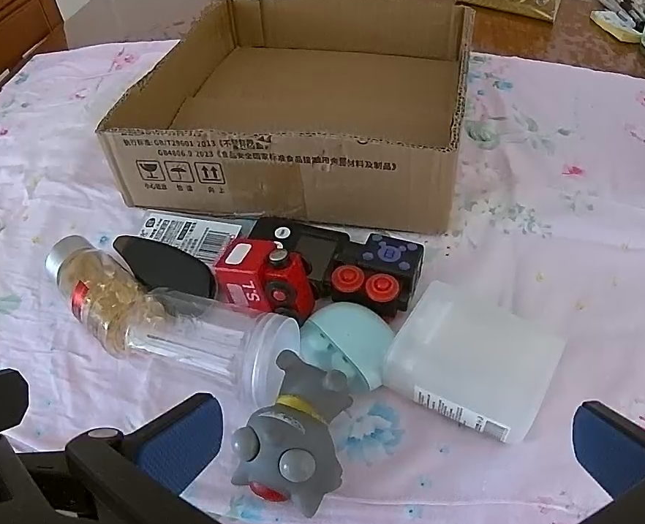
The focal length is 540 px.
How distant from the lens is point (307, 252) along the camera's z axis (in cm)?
36.3

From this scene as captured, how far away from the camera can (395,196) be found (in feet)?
1.144

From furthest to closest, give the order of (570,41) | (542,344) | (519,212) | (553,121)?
(570,41) → (553,121) → (519,212) → (542,344)

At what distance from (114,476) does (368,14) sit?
51.0 cm

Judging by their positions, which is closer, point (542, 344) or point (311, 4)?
point (542, 344)

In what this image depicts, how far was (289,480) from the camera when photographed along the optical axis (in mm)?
242

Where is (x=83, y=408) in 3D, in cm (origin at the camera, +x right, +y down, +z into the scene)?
(-15.1, 8.8, 30.6)

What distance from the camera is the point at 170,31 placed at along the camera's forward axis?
632mm

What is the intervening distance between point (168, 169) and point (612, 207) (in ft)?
1.099

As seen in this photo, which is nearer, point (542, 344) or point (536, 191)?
point (542, 344)

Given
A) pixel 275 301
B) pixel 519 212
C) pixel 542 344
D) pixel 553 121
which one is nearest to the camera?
pixel 542 344

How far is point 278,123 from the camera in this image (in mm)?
451

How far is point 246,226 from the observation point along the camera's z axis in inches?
15.27

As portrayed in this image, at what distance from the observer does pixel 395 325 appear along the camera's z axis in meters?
0.329

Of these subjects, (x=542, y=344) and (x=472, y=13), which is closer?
(x=542, y=344)

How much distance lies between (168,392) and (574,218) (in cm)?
30.8

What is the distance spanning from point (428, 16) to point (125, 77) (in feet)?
1.081

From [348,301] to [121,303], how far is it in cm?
13.6

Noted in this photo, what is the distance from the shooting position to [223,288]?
0.321m

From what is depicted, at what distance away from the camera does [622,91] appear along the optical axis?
19.09 inches

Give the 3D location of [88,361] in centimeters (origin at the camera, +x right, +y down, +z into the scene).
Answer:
(-15.4, 6.3, 32.9)

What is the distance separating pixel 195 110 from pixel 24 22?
46.2 centimetres

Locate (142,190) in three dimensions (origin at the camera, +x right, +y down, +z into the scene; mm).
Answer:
(-138, -54, 396)
